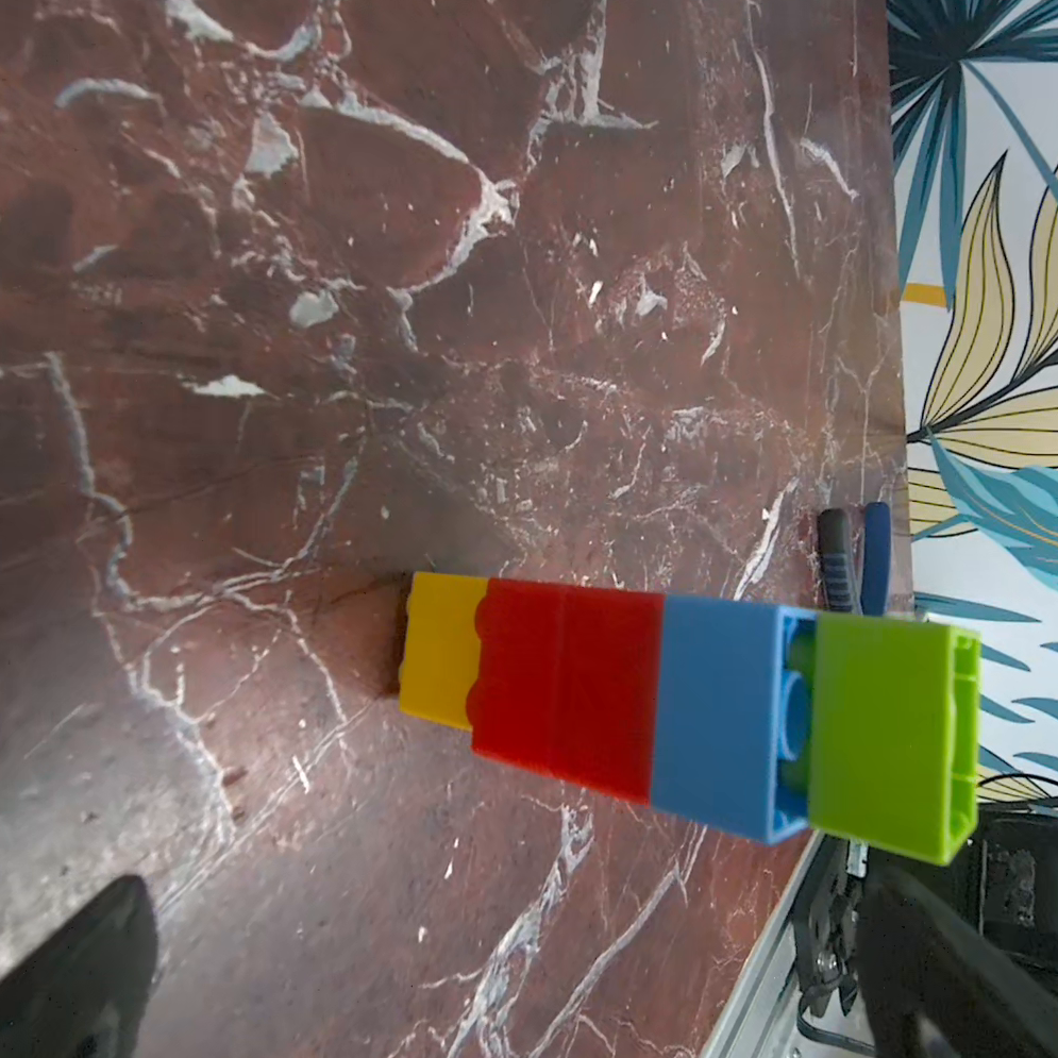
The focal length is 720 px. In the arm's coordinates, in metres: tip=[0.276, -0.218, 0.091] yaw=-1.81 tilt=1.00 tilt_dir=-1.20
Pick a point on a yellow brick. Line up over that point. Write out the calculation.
Yellow brick: pixel (443, 651)
Spot straight below the gripper: (210, 779)
Gap right in the picture ≈ 0.044 m
Gap up in the picture ≈ 0.020 m
Picture right, in the arm's axes = (cos(yaw), sin(yaw)) = (cos(-1.81), sin(-1.81)) = (-0.237, -0.972)
Picture up, in the arm's axes = (-sin(yaw), cos(yaw)) = (0.972, -0.237)
Move = gap right · picture right + gap up · picture up = 0.044 · (-0.237, -0.972) + 0.020 · (0.972, -0.237) = (0.009, -0.048) m
New position = tip + move = (0.276, -0.218) + (0.009, -0.048) = (0.285, -0.266) m
Distance to move = √(0.009² + (-0.048)²) = 0.049 m
Lined up before moving (within 0.02 m)? 0.049 ≥ 0.02, so no
